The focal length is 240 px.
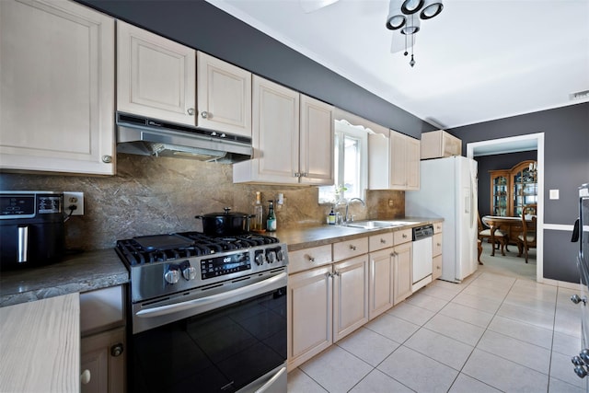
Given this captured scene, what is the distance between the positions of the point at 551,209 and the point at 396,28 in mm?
3702

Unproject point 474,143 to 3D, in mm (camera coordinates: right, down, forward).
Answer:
(3143, -932, 4258)

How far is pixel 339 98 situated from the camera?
245 centimetres

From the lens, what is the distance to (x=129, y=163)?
152 centimetres

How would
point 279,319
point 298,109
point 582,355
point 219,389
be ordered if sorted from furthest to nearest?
point 298,109, point 279,319, point 219,389, point 582,355

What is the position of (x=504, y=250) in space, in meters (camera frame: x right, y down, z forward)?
(4.68, 1.21, 5.43)

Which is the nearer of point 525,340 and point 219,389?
point 219,389

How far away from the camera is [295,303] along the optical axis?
162cm

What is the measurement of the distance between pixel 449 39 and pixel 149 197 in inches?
103

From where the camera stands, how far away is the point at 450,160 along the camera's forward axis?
3434mm

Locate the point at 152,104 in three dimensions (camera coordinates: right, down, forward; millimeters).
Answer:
(-776, -502, 1330)

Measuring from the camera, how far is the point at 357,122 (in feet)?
8.84

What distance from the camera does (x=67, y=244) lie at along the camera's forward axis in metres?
1.34

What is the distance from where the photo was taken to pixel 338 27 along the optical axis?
6.15ft

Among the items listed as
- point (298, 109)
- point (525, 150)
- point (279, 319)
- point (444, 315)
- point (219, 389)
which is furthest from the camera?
point (525, 150)

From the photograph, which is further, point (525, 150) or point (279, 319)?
point (525, 150)

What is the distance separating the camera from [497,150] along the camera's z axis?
658 centimetres

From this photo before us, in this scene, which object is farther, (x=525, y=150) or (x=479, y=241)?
(x=525, y=150)

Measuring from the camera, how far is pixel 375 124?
293 cm

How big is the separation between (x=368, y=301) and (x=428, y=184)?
2309mm

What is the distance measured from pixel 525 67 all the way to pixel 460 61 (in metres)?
0.77

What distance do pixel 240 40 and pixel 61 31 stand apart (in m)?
0.98

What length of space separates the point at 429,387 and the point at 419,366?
0.60ft
